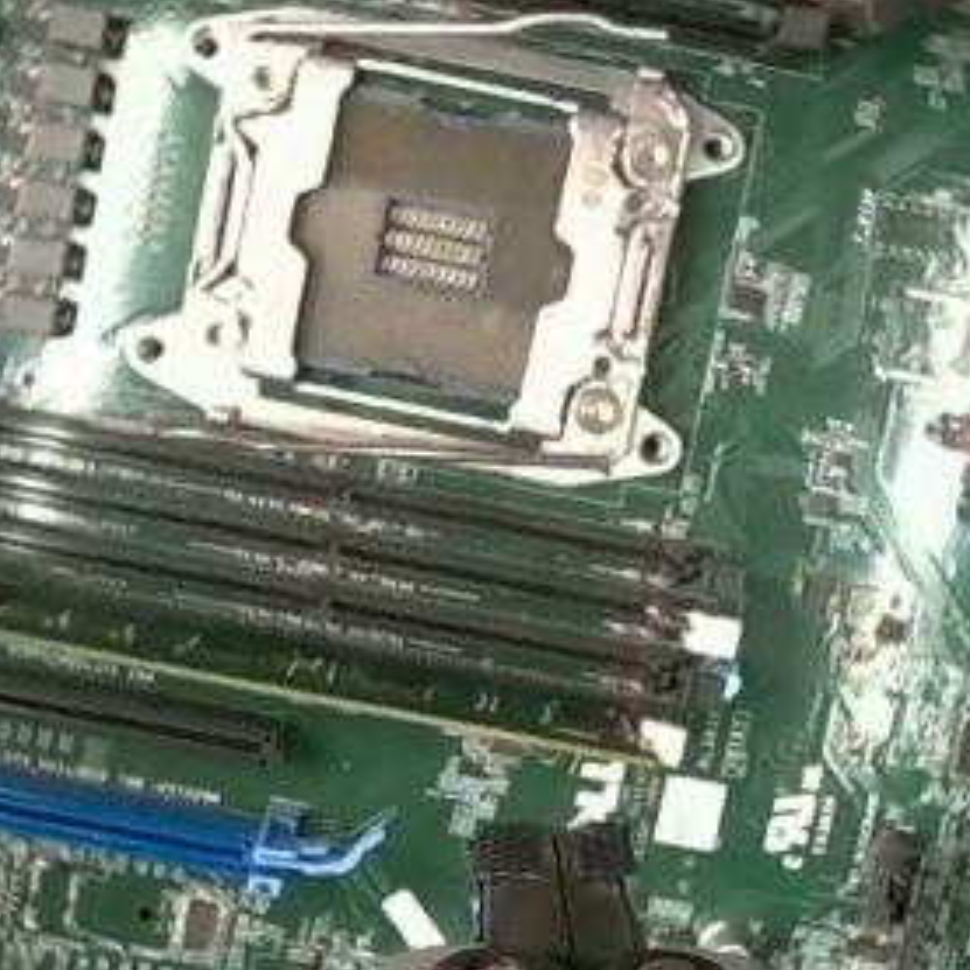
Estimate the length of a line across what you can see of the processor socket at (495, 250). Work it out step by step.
Physical span ≈ 8.4 cm
Edges: (205, 193), (662, 284)
Span in pixels = √((662 − 205)² + (284 − 193)²) = 466 px
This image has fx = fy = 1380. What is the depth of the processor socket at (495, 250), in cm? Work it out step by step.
Distance = focal length × physical span ÷ span in pixels = 1380 × 8.4 ÷ 466 = 24.9 cm
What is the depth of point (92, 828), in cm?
25.3
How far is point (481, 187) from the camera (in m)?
0.249
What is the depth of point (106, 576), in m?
0.254
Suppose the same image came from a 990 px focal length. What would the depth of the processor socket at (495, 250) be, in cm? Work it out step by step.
Distance = focal length × physical span ÷ span in pixels = 990 × 8.4 ÷ 466 = 17.8 cm
